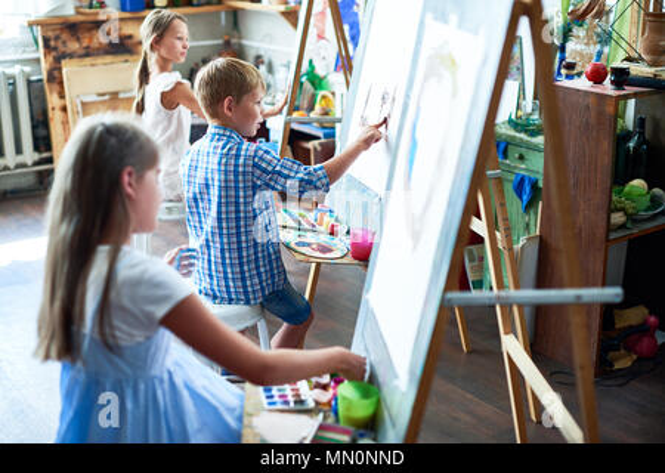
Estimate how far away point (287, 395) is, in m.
1.714
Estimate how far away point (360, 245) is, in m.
2.371
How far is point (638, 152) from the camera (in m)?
3.070
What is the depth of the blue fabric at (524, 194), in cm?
316.5
